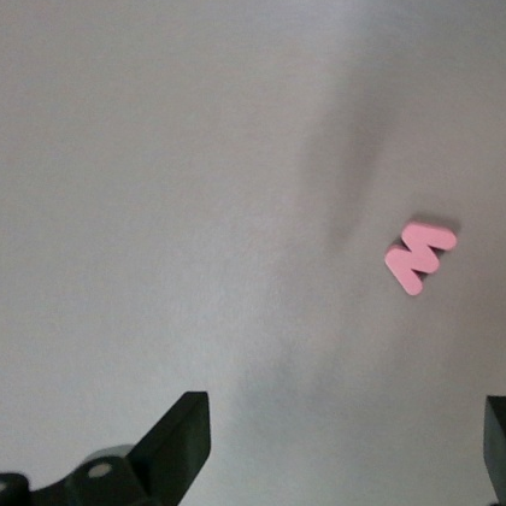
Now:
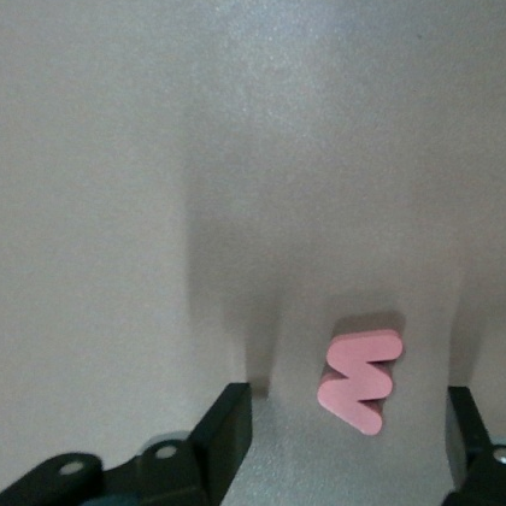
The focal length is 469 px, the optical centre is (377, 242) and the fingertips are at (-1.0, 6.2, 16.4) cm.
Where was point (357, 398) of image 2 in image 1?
[411, 267]
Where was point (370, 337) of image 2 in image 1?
[435, 230]
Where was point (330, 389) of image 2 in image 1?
[395, 255]
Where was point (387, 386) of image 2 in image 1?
[435, 265]
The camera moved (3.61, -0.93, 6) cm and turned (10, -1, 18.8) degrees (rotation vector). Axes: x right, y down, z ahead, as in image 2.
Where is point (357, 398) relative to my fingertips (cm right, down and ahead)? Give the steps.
In image 1: (411, 267)
Lens distortion: small
With the camera's turn undone = (411, 267) rotated by (-10, 1, -18.8) degrees = (440, 335)
Disparity in x = 440 − 357 = 83 px
Pixels from centre = 440 − 377 = 63 px
Depth = (focal length × move right − pixels from centre × move ahead) ÷ disparity = (469 × 3.61 − 63 × 6) ÷ 83 = (1693.09 − 378) ÷ 83 = 1315.09 ÷ 83 = 15.8 cm
Right of the camera = (x − centre x) × depth ÷ focal length = (357 − 377) × 15.8 ÷ 469 = -0.7 cm
Down from the camera = (y − centre y) × depth ÷ focal length = (398 − 242) × 15.8 ÷ 469 = 5.3 cm
Offset = (right, down, depth) − fingertips = (-0.7, 5.3, 15.8) − (-1.0, 6.2, 16.4) = (0.3, -0.9, -0.6) cm
Between the fingers? yes
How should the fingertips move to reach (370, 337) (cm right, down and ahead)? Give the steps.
In image 1: (435, 230)
Lens distortion: small
With the camera's turn undone = (435, 230) rotated by (-10, 1, -18.8) degrees = (450, 291)
Disparity in x = 450 − 370 = 80 px
Pixels from centre = 450 − 377 = 73 px
Depth = (focal length × move right − pixels from centre × move ahead) ÷ disparity = (469 × 3.61 − 73 × 6) ÷ 80 = (1693.09 − 438) ÷ 80 = 1255.09 ÷ 80 = 15.7 cm
Right of the camera = (x − centre x) × depth ÷ focal length = (370 − 377) × 15.7 ÷ 469 = -0.2 cm
Down from the camera = (y − centre y) × depth ÷ focal length = (337 − 242) × 15.7 ÷ 469 = 3.2 cm
Offset = (right, down, depth) − fingertips = (-0.2, 3.2, 15.7) − (-1.0, 6.2, 16.4) = (0.8, -3.0, -0.7) cm
Between the fingers? no
